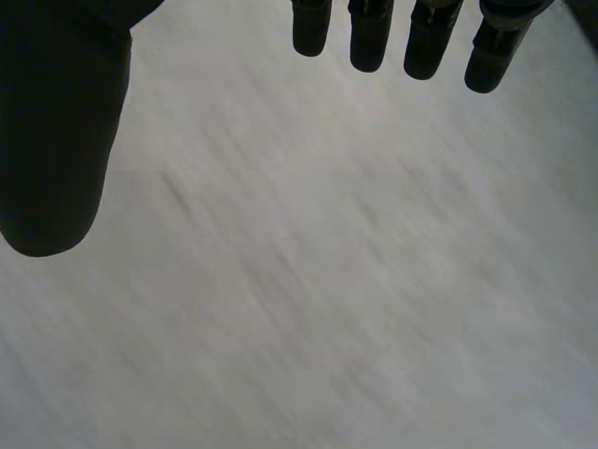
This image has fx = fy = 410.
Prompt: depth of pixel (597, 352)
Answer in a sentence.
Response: The depth of pixel (597, 352) is 849 mm.

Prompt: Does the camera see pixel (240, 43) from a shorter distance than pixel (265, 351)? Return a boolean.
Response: false

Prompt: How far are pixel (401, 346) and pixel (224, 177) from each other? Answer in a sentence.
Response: The distance from pixel (401, 346) to pixel (224, 177) is 396 mm.

